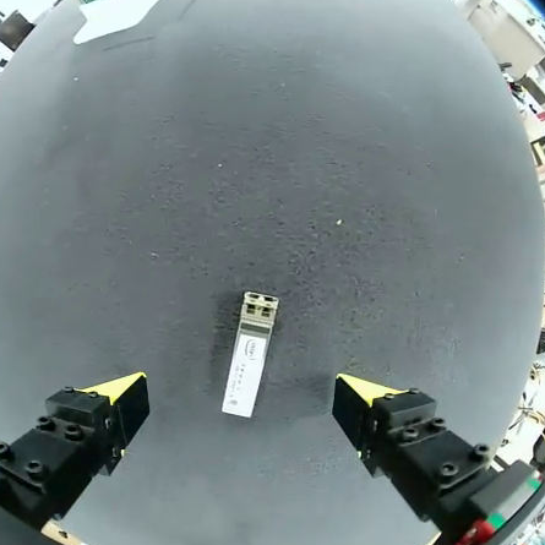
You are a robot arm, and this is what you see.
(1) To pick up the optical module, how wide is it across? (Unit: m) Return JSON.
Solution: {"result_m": 0.014}
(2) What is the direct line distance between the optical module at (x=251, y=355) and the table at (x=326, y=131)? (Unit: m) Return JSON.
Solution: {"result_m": 0.115}
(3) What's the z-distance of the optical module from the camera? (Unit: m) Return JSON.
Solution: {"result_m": 0.105}
